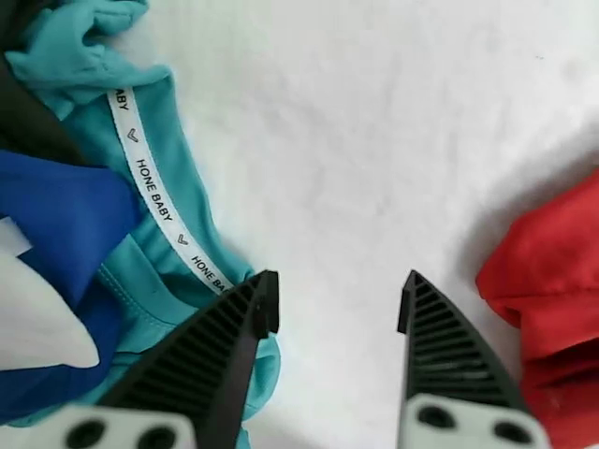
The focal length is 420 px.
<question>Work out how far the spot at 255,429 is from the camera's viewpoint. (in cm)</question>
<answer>Approx. 24.4 cm.</answer>
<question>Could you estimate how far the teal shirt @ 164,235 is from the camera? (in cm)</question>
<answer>Approx. 18.6 cm.</answer>
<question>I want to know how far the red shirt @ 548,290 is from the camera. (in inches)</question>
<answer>Approx. 7.4 in.</answer>
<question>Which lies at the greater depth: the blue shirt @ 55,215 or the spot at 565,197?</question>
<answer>The spot at 565,197.</answer>
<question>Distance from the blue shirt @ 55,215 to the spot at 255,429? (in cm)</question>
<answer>Approx. 16.5 cm.</answer>
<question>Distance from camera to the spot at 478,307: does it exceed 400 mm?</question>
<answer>No.</answer>
